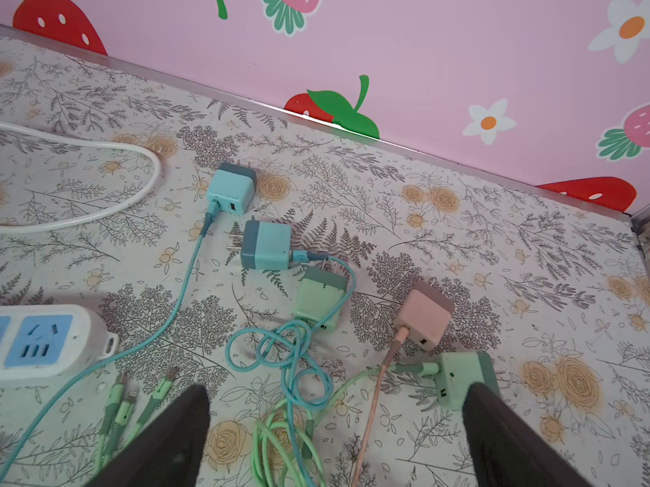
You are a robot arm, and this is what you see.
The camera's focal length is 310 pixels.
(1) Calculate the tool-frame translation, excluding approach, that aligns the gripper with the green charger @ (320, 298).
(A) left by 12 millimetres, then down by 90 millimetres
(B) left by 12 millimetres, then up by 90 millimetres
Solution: A
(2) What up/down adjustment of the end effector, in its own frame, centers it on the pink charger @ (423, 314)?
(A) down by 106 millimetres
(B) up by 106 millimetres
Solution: A
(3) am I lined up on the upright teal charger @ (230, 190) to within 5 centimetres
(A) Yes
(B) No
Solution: B
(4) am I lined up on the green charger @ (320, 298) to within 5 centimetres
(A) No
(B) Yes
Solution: A
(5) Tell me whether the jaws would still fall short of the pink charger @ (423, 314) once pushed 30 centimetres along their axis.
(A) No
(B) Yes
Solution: A
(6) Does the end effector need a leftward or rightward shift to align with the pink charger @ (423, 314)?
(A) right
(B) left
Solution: A
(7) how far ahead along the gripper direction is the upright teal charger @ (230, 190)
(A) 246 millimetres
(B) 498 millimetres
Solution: A
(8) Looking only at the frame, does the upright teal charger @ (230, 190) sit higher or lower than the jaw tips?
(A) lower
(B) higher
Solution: B
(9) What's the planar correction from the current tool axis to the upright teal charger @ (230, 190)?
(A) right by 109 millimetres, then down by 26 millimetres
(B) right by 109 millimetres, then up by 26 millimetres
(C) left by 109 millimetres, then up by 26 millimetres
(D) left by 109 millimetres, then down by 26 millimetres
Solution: D
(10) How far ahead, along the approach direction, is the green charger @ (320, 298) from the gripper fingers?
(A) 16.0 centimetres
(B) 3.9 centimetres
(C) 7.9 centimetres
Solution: A
